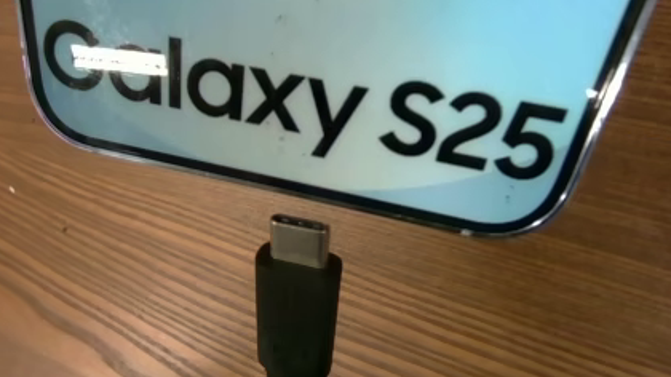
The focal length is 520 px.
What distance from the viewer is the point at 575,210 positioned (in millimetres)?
265

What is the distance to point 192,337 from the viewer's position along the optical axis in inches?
13.22

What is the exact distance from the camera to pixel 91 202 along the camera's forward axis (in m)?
0.37

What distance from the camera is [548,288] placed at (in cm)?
26.7

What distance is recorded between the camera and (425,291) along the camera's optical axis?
11.29 inches

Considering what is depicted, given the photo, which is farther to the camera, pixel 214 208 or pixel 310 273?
pixel 214 208

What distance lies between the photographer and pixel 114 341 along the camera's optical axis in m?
0.36

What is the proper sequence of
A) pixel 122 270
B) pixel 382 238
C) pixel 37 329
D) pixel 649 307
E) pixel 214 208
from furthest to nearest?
pixel 37 329, pixel 122 270, pixel 214 208, pixel 382 238, pixel 649 307

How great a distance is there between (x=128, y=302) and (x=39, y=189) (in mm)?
123

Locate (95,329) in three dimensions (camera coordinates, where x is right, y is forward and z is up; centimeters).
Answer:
(-17.8, 36.5, -10.4)

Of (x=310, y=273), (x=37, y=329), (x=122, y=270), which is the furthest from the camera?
(x=37, y=329)

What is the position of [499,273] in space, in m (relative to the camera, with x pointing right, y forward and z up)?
(0.084, 0.275, -0.045)

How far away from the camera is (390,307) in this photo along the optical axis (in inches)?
11.53

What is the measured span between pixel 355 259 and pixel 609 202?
0.13 m

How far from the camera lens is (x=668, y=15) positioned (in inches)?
10.09

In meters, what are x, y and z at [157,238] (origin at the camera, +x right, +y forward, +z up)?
(-0.124, 0.349, -0.035)

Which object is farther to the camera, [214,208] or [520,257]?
[214,208]

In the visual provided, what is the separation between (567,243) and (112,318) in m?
0.30

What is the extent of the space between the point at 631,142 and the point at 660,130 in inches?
0.50

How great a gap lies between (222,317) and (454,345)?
0.14m

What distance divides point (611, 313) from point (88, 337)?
338 millimetres

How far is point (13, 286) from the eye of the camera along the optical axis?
1.296 feet

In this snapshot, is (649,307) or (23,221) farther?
(23,221)
